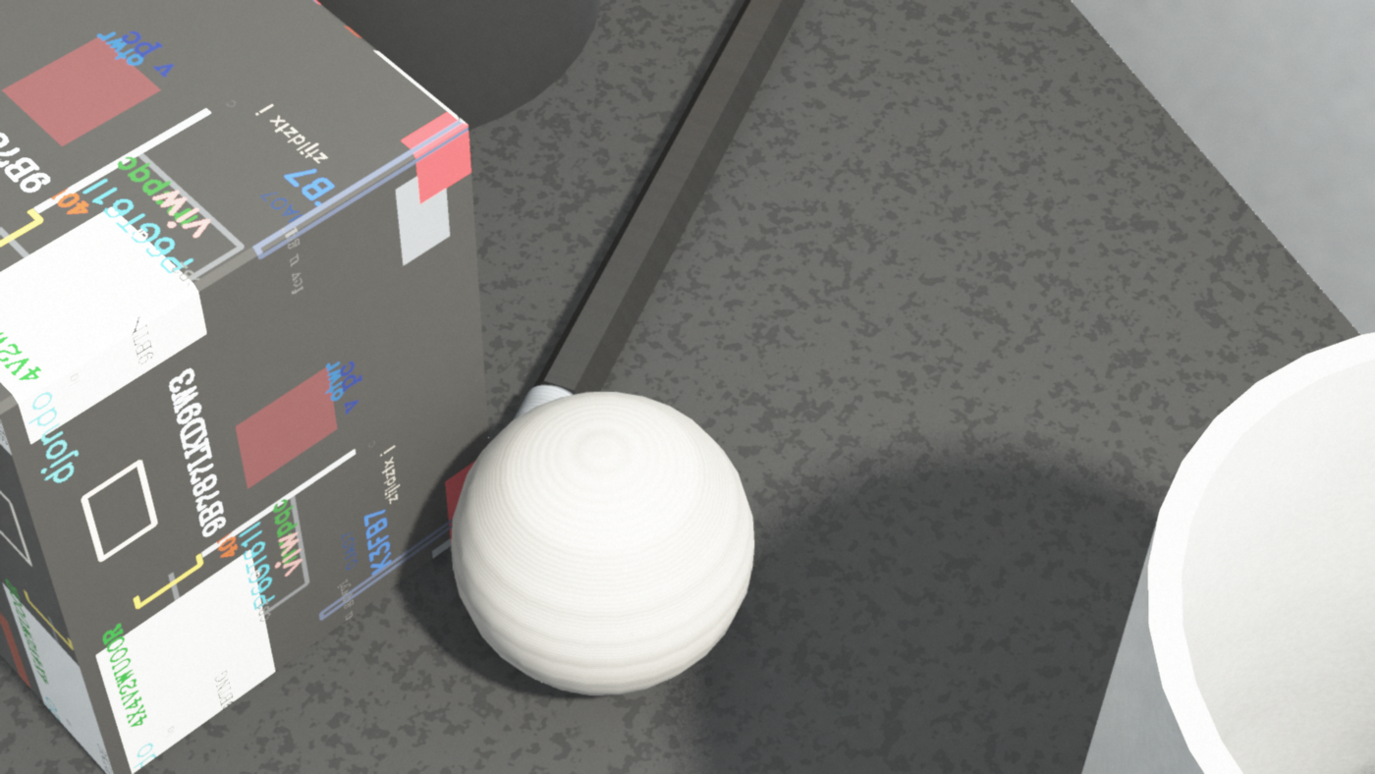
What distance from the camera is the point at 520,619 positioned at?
30.5 centimetres

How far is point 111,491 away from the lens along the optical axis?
0.28 meters

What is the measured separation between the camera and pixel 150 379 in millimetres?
271

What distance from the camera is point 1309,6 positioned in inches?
13.97

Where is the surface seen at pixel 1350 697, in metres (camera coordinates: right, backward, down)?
(0.080, -0.291, 0.037)

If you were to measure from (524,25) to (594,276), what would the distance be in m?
0.05

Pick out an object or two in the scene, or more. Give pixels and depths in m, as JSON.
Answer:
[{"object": "ball", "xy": [602, 543], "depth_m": 0.300}]

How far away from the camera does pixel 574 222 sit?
15.06 inches

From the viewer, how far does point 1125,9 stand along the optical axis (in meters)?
0.40

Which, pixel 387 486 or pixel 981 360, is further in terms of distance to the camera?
pixel 981 360

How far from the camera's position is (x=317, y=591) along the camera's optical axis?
1.063ft

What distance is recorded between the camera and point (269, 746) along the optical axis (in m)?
0.32

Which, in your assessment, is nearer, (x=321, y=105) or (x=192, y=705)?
(x=321, y=105)

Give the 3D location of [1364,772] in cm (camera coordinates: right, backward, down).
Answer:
(8.5, -30.4, 4.8)

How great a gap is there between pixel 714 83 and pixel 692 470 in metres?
0.10

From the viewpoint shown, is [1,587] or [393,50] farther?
[393,50]

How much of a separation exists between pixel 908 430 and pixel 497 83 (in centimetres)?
9.0

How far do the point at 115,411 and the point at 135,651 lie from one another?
1.73 inches
